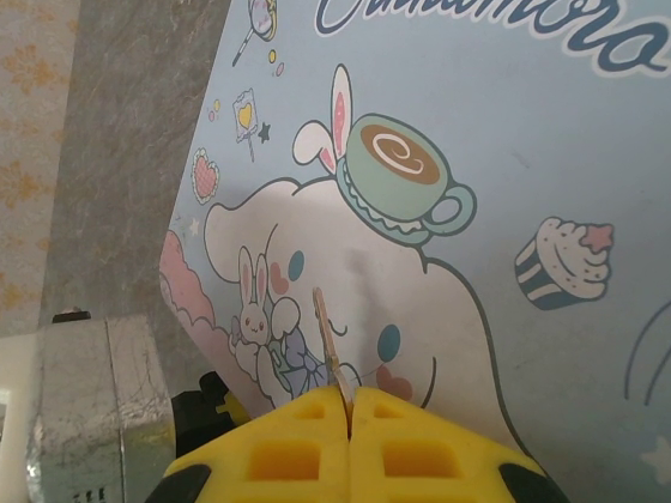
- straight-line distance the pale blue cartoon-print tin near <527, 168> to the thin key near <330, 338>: 5.5 centimetres.
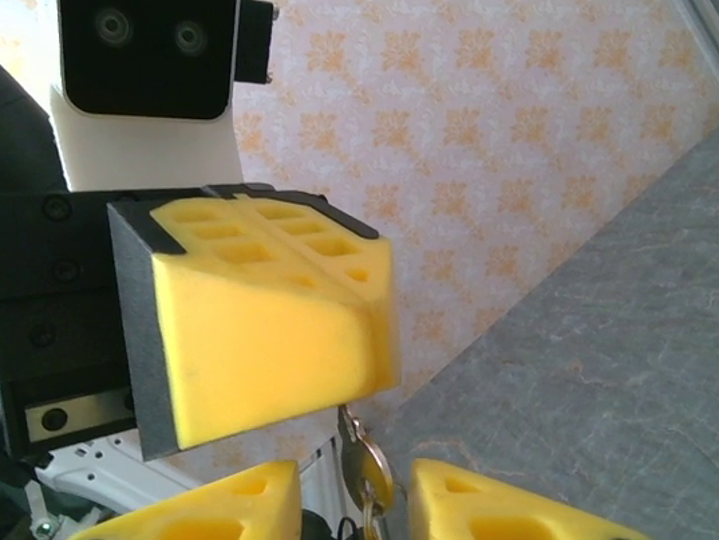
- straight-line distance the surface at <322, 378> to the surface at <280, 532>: 2.3 centimetres.
